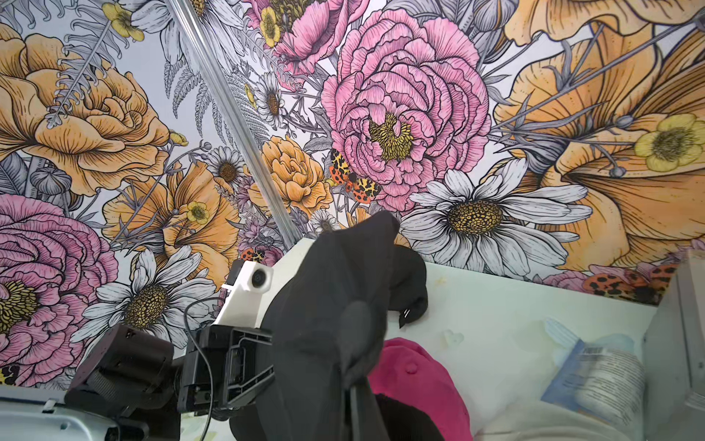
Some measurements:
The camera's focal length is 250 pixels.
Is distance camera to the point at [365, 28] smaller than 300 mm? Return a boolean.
false
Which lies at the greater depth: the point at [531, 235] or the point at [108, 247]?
the point at [108, 247]
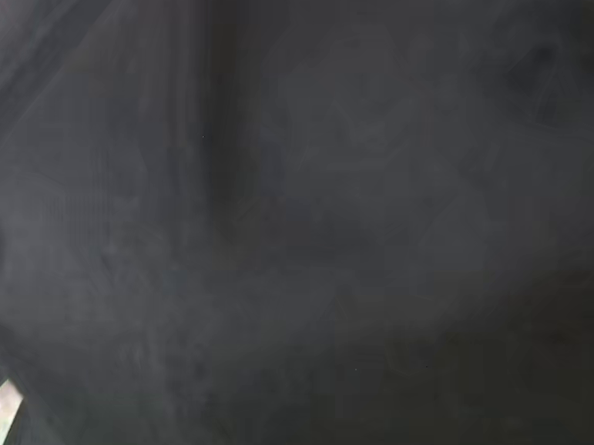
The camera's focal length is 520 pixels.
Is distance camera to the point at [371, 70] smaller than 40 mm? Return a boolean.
false
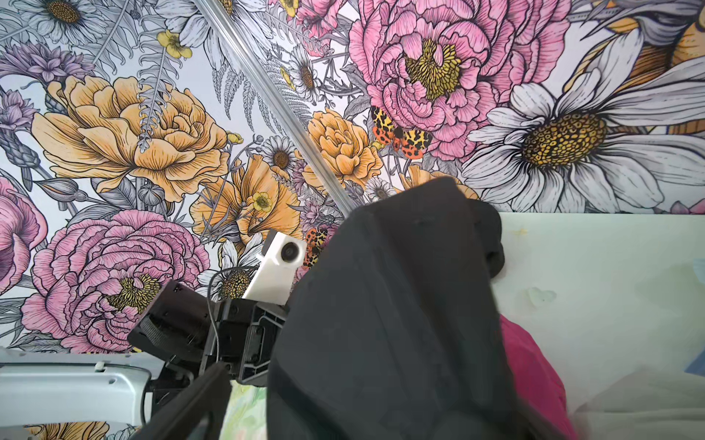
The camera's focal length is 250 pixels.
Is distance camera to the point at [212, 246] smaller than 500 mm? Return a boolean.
false
